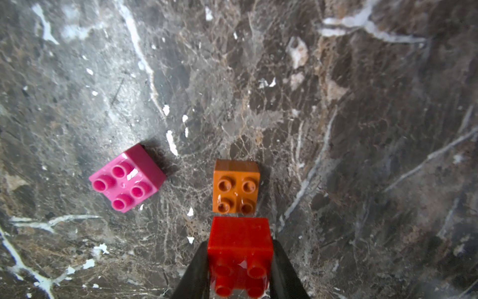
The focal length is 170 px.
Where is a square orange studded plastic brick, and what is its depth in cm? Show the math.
Position in the image: (236, 186)
Endpoints: (213, 186), (258, 187)
Apparent size = √((258 − 213)² + (187 − 186)²) = 45 px
True size ≈ 3.1 cm
Distance = focal length × true size ÷ apparent size = 170 × 3.1 ÷ 45 = 11.7 cm
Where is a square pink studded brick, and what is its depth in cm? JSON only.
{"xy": [126, 179], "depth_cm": 11.1}
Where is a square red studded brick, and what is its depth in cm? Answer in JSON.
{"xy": [239, 232], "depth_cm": 8.7}
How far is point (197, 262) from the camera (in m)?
0.075
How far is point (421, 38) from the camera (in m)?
0.109
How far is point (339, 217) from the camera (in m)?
0.155
